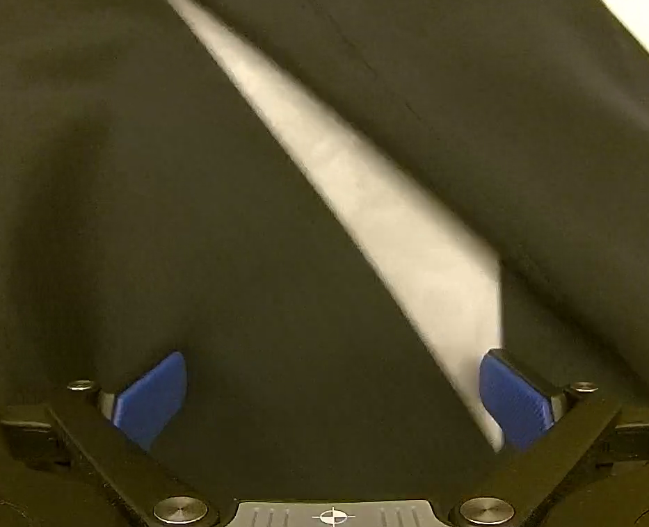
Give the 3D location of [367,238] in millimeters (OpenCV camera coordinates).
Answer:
(14, -8, 172)

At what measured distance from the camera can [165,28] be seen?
0.194 metres

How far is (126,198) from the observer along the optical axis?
0.561 feet

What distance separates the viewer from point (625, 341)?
0.156 meters

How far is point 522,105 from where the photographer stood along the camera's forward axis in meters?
0.178

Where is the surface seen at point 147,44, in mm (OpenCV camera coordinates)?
(-73, -89, 190)

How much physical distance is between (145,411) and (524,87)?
169mm

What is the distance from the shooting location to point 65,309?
16.2 cm

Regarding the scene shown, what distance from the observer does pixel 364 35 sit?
187mm

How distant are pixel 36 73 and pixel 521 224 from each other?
7.77 inches

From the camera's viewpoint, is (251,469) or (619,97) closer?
(251,469)

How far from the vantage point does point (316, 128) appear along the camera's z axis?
184mm

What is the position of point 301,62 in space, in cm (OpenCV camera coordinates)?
(-0.9, -7.6, 18.8)

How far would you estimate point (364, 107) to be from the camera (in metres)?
0.181

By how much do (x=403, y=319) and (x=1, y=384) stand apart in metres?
0.139

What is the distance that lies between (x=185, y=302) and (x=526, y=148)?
129 mm

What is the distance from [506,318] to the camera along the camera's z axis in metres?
0.164

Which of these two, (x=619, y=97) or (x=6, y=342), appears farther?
(x=619, y=97)

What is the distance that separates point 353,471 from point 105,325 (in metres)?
0.093

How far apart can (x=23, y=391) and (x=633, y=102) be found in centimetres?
25.9
